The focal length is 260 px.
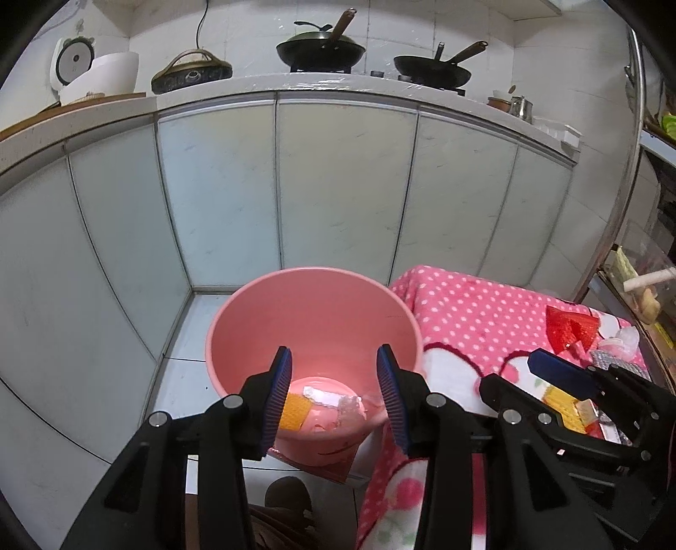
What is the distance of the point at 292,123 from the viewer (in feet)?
1.961

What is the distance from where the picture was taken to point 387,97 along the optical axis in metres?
0.561

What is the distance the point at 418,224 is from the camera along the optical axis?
32.49 inches

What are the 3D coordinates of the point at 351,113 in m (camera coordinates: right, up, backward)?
(0.042, 0.466, -0.590)

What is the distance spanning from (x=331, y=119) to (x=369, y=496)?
778mm

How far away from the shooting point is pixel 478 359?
243 millimetres

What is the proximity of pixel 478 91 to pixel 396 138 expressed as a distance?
86.0 cm

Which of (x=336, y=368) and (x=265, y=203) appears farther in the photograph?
(x=265, y=203)

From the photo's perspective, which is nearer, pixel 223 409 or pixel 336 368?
pixel 223 409

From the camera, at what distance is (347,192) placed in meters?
0.741

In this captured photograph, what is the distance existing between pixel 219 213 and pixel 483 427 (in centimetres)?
84.4

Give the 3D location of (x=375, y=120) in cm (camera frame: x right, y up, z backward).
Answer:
(10.9, 45.6, -60.5)

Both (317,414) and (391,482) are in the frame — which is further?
(317,414)

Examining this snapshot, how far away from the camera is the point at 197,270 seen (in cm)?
87.4

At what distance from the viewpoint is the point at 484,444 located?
0.202 feet

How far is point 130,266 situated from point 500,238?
1253 mm

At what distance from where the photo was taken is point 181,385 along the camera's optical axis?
65.4cm

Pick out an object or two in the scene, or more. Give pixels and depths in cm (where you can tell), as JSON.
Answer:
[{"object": "tiled floor", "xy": [186, 334], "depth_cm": 80.1}, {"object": "pink bucket", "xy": [314, 322], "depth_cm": 37.4}, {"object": "yellow mesh scrap", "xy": [296, 411]}, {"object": "kitchen counter", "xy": [338, 85], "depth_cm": 52.7}]
